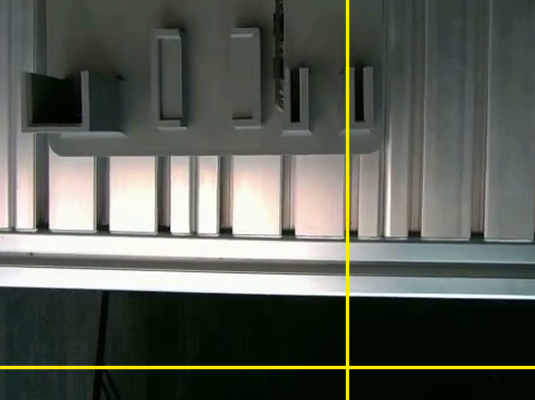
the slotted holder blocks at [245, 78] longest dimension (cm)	6
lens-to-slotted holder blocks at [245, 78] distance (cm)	26
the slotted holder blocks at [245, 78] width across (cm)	2
